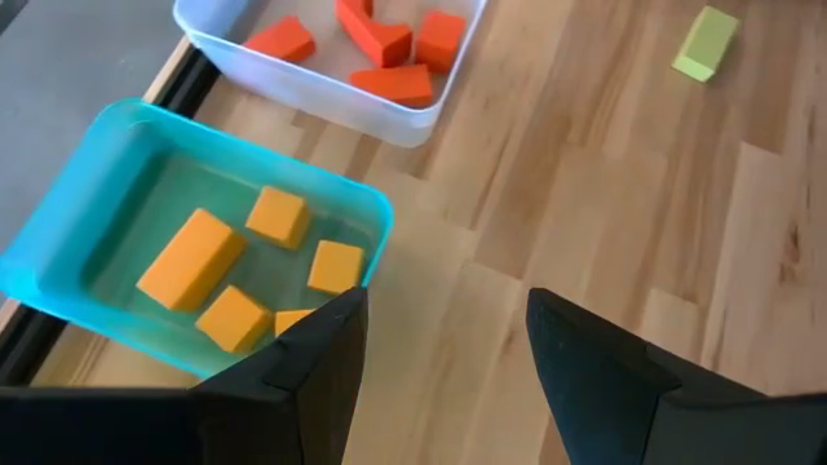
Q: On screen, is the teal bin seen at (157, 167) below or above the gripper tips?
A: Above
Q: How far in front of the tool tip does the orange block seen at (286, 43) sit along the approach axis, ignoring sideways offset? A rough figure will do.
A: 250 mm
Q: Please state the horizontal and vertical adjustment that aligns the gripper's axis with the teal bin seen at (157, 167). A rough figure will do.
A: 194 mm to the left, 1 mm up
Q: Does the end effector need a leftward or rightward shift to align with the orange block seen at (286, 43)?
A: Left
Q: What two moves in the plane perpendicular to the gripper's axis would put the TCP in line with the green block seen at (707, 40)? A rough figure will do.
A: 230 mm to the right, 91 mm up
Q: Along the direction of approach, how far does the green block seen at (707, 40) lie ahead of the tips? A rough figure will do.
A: 283 mm
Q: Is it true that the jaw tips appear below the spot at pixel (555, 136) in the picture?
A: Yes
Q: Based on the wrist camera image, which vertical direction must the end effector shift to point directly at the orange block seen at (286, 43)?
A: Up
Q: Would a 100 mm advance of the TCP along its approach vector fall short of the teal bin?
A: Yes
